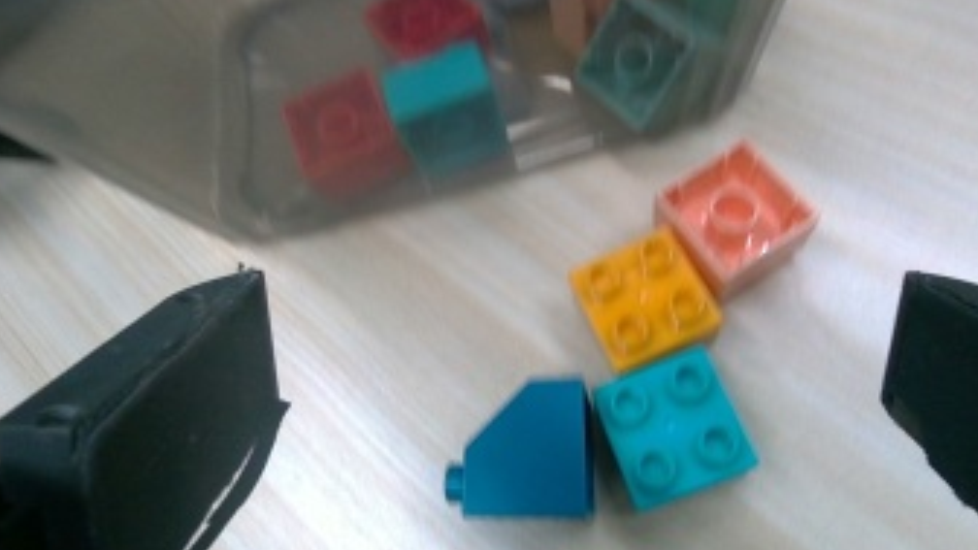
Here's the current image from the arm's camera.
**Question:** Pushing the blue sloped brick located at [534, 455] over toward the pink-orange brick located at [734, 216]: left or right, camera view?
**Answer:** Right

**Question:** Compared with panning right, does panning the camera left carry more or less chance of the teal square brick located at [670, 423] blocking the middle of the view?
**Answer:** Less

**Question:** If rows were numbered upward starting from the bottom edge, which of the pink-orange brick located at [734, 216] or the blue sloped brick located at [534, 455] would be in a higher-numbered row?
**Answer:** The pink-orange brick

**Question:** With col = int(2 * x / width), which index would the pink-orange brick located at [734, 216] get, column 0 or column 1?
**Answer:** Column 1

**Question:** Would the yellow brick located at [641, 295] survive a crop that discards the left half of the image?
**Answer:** Yes

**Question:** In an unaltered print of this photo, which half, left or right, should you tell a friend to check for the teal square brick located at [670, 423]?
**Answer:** Right

